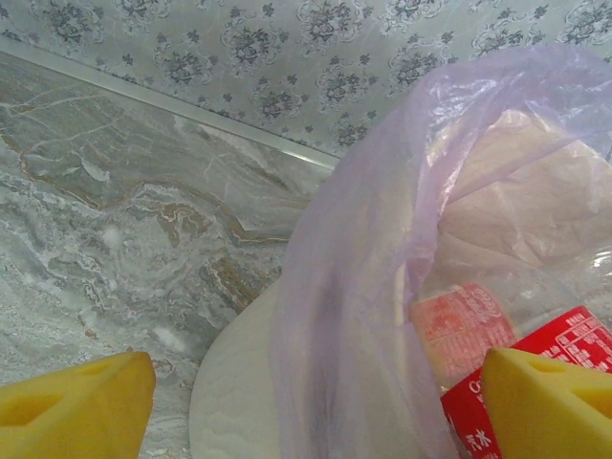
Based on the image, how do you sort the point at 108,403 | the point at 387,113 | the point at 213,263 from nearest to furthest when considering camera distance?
1. the point at 108,403
2. the point at 213,263
3. the point at 387,113

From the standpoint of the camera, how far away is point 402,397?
3.18 inches

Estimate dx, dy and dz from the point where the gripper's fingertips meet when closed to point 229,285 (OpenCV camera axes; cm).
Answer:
(-8.6, 2.2, 29.6)

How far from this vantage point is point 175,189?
0.40 metres

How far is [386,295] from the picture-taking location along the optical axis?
3.47 inches

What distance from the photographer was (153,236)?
1.217 feet

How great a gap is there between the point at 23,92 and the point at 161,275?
22.6 centimetres

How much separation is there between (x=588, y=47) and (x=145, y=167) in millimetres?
488

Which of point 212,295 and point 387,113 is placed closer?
point 212,295

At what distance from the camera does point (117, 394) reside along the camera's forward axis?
0.08 m

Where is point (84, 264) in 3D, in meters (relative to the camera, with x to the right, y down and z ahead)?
(-0.201, 0.031, 0.331)

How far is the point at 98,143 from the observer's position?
14.97 inches

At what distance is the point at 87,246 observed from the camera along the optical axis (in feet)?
1.11

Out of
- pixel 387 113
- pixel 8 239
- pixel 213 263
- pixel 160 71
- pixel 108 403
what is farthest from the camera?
pixel 387 113

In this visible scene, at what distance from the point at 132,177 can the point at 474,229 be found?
327mm

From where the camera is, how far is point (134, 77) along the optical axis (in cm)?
43.2

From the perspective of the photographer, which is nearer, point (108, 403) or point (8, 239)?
point (108, 403)

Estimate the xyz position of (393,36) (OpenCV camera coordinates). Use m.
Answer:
(0.087, -0.202, 0.390)

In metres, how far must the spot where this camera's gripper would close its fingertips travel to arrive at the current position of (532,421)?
0.05

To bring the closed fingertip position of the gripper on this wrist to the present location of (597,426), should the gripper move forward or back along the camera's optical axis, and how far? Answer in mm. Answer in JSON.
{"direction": "back", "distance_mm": 35}

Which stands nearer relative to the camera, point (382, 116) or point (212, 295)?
point (212, 295)

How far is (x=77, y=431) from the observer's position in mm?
65

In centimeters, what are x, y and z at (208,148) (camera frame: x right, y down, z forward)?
(-12.0, -9.6, 44.3)

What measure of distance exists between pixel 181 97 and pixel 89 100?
0.10 meters

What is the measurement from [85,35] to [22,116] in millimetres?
110

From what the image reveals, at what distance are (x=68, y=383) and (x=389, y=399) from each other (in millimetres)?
66

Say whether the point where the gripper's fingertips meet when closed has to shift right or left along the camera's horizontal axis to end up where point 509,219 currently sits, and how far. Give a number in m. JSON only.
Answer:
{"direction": "right", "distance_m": 0.138}
